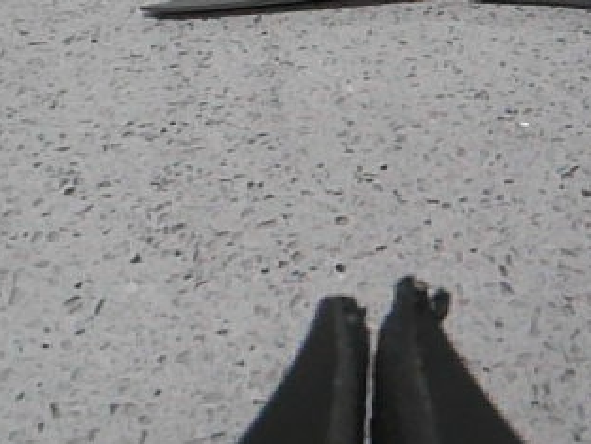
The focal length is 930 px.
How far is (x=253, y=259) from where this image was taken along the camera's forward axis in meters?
0.194

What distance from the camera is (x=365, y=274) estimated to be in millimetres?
188

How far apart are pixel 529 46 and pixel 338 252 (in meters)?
0.095

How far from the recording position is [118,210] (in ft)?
0.680

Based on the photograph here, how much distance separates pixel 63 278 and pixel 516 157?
0.102m

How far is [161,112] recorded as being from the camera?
23.3 centimetres

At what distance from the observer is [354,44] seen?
0.829 ft

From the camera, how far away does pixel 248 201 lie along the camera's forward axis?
0.678 feet

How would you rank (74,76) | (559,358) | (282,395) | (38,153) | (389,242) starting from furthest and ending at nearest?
(74,76)
(38,153)
(389,242)
(559,358)
(282,395)

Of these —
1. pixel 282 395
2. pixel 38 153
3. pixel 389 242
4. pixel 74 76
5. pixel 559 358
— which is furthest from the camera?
pixel 74 76

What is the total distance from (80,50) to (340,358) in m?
0.183

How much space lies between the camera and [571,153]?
0.212 metres

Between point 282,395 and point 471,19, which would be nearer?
point 282,395

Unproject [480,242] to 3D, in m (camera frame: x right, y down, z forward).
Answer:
(0.038, 0.004, 0.193)

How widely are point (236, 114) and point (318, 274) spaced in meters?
0.059

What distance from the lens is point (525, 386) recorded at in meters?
0.166

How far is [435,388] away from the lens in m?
0.091

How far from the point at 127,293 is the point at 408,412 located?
10.9 cm

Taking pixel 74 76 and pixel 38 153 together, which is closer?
pixel 38 153

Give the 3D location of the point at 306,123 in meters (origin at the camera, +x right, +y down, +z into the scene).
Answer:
(0.003, -0.024, 0.227)

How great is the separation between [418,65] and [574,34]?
1.86 inches

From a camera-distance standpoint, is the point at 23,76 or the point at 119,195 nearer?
the point at 119,195

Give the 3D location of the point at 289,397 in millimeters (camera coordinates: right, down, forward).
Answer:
(0, 16, 90)
